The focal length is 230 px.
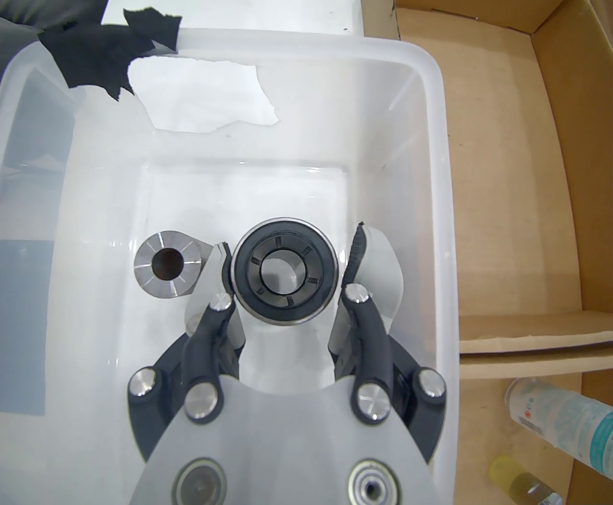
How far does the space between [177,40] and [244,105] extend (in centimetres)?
4.3

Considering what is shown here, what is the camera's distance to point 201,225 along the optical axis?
18.2 centimetres

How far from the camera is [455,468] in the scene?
76 mm

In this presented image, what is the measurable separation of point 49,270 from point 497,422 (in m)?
0.38

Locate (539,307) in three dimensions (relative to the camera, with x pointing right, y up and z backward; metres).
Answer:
(0.207, -0.055, -0.185)

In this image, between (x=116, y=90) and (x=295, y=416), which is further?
(x=116, y=90)

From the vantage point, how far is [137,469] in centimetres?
15.7

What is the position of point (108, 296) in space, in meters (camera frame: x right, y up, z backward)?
(-0.147, -0.040, -0.169)

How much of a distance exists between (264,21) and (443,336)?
0.979ft

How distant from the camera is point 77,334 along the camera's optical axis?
0.16 meters

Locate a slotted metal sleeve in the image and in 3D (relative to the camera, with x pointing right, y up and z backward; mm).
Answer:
[142,273], at (-89, -16, -126)

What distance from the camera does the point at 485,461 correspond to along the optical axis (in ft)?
0.55

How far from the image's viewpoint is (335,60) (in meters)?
0.10

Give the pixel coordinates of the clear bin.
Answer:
(434, 142)

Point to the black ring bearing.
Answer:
(325,273)

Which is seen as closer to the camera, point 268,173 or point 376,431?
point 376,431

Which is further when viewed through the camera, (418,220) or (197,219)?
(197,219)

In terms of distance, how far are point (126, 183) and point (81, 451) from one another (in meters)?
0.21

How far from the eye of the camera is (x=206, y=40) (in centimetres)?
9.4

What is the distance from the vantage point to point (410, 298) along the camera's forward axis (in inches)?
3.99
